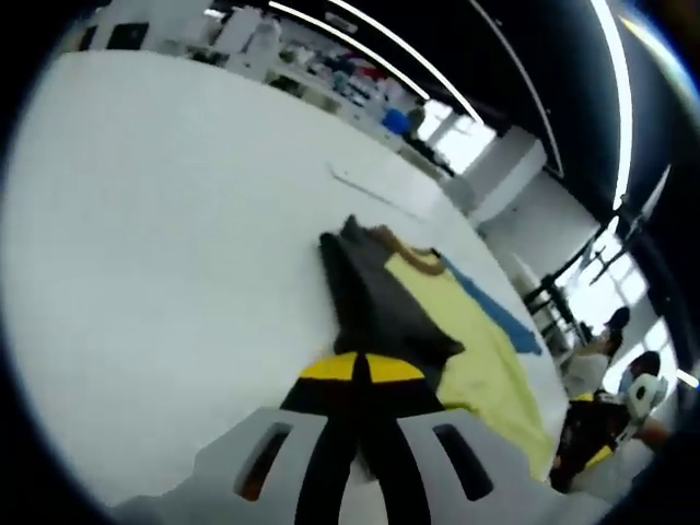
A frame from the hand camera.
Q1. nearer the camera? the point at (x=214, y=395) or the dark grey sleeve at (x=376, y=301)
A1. Looks like the point at (x=214, y=395).

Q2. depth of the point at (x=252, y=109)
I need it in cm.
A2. Estimated at 36.4 centimetres.

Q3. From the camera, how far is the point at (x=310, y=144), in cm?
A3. Around 38.8 centimetres.

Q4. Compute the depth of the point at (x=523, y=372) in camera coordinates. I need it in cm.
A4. That's 28.9 centimetres.

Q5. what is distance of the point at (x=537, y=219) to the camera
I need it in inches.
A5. Maybe 138.5 inches.

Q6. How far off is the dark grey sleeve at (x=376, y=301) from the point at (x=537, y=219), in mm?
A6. I'd say 4883 millimetres.

